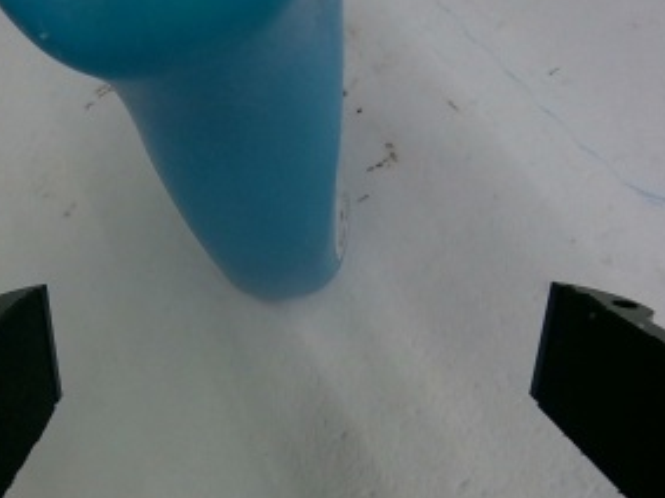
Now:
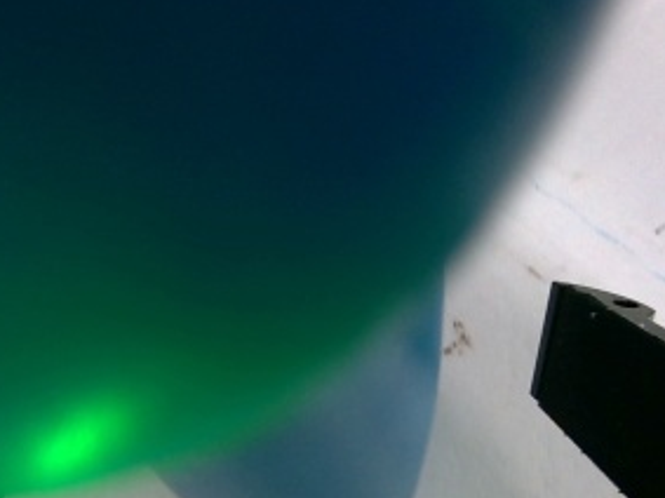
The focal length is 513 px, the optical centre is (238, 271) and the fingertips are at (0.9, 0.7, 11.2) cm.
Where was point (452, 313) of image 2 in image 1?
[385, 136]
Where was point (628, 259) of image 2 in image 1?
[524, 96]
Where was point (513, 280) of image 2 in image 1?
[434, 110]
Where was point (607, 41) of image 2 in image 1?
out of view
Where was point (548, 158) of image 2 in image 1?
[475, 5]
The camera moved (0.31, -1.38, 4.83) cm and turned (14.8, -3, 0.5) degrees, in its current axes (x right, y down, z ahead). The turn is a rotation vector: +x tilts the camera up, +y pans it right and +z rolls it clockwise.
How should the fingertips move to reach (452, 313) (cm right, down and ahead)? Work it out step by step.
Same point in image 1: (385, 136)
Lens distortion: small
With the camera's turn undone = (385, 136) rotated by (-14.8, 3, -0.5) degrees = (409, 269)
Parallax in y = 269 - 313 = -44 px
Pixels from centre = 269 - 271 = -2 px
Depth = (focal length * move down - pixels from centre * move ahead) / parallax = (513 * (-1.38) - (-2) * 4.83) / (-44) = (-707.94 - (-9.66)) / (-44) = -698.28 / (-44) = 15.9 cm
Right of the camera = (x - centre x) * depth / focal length = (452 - 238) * 15.9 / 513 = 6.6 cm
Down from the camera = (y - centre y) * depth / focal length = (313 - 271) * 15.9 / 513 = 1.3 cm
From the fingertips = (right, down, depth) - fingertips = (6.6, 1.3, 15.9) - (0.9, 0.7, 11.2) = (5.7, 0.6, 4.7) cm
Between the fingers? no
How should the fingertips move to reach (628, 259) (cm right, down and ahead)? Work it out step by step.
Same point in image 1: (524, 96)
Lens distortion: small
With the camera's turn undone = (524, 96) rotated by (-14.8, 3, -0.5) degrees = (543, 229)
Parallax in x = 543 - 628 = -85 px
Pixels from centre = 543 - 238 = 305 px
Depth = (focal length * move right - pixels from centre * move ahead) / parallax = (513 * 0.31 - 305 * 4.83) / (-85) = (159.03 - 1473.15) / (-85) = -1314.12 / (-85) = 15.5 cm
Right of the camera = (x - centre x) * depth / focal length = (628 - 238) * 15.5 / 513 = 11.8 cm
Down from the camera = (y - centre y) * depth / focal length = (259 - 271) * 15.5 / 513 = -0.4 cm
From the fingertips = (right, down, depth) - fingertips = (11.8, -0.4, 15.5) - (0.9, 0.7, 11.2) = (10.9, -1.1, 4.3) cm
Between the fingers? no
